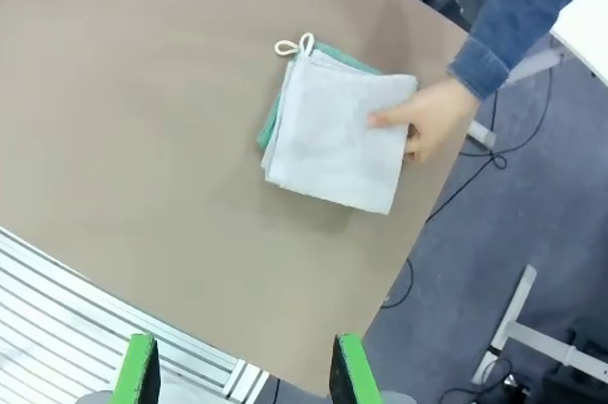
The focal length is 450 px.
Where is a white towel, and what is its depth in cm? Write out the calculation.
Location: (324, 153)
Edges: (279, 107), (405, 140)
Size in pixels = √((405 − 279)² + (140 − 107)²) = 130 px
Physical size ≈ 16.7 cm
Distance from the camera = focal length × physical size ÷ size in pixels = 450 × 16.7 ÷ 130 = 57.8 cm
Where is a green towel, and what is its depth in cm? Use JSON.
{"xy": [338, 55], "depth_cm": 60.0}
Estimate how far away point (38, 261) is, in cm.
73.4
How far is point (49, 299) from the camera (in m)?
0.738
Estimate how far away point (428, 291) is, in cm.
154.8
